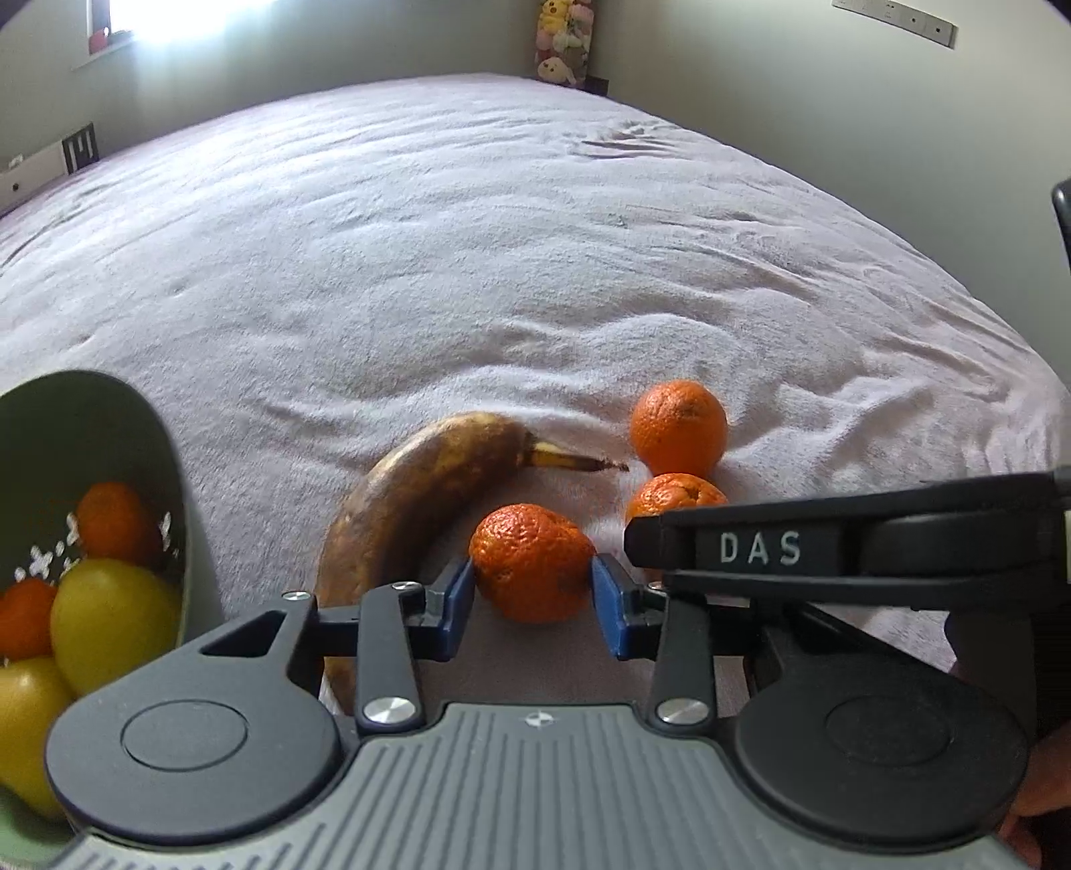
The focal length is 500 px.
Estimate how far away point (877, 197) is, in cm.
112.3
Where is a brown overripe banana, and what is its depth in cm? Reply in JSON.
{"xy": [385, 527], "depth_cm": 17.1}
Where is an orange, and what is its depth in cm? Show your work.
Location: (529, 557)
Edges: (523, 621), (537, 505)
Size in pixels = sqrt((537 - 523)^2 + (621 - 505)^2) = 117 px
Physical size ≈ 3.6 cm
Distance from the camera = focal length * physical size / size in pixels = 500 * 3.6 / 117 = 15.4 cm
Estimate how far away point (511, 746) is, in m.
0.056
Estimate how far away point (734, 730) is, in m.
0.055
